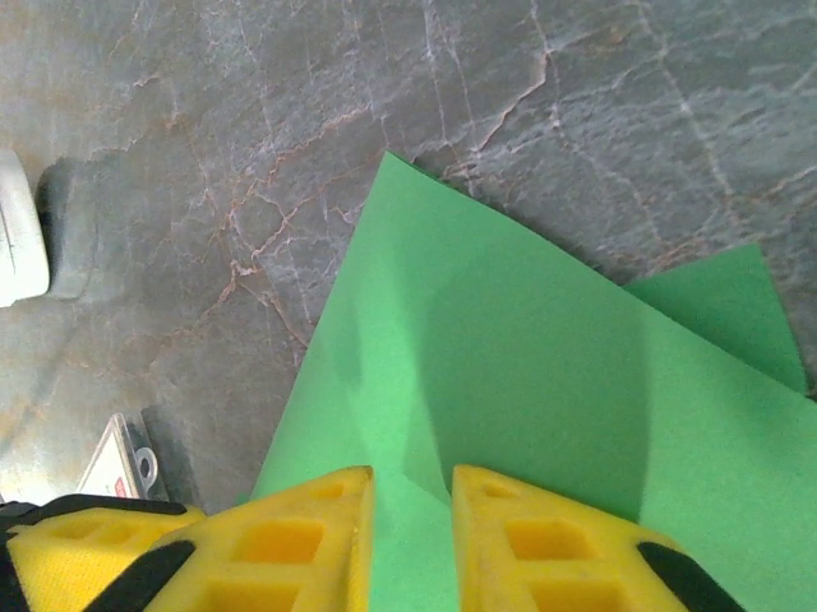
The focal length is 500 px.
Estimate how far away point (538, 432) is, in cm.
8.3
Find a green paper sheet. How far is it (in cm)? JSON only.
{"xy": [721, 296], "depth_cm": 6.5}
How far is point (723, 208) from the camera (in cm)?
6.5
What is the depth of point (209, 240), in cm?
15.9
